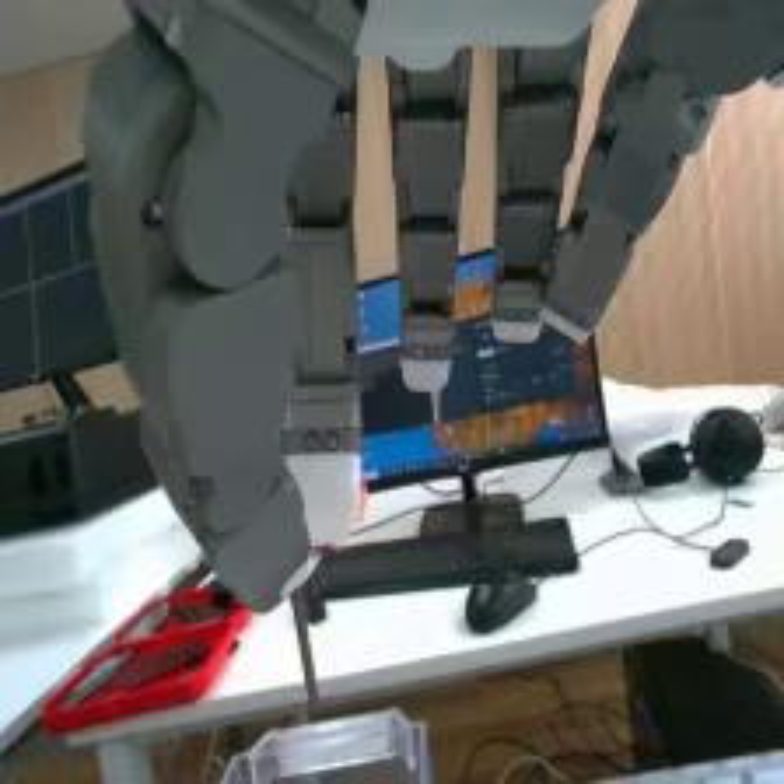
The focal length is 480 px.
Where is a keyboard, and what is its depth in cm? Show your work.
Location: (544, 547)
Endpoints: (315, 580), (572, 544)
Apparent size = √((572 - 315)² + (580 - 544)²) = 260 px
Physical size ≈ 41.4 cm
Distance from the camera = focal length · physical size / apparent size = 480 · 41.4 / 260 = 76.4 cm
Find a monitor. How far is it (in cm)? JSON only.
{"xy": [54, 323], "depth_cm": 101.0}
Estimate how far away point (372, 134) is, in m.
2.643
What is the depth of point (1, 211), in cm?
104.9
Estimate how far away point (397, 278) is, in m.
0.992
